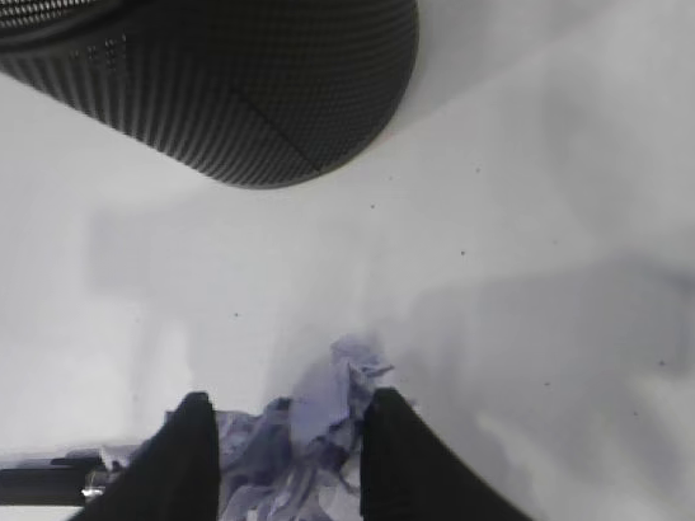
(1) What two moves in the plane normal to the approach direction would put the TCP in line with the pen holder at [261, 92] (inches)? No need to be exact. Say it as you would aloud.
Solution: zero inches to the left and two inches up
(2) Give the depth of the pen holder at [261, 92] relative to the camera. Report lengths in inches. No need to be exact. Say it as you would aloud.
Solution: four inches
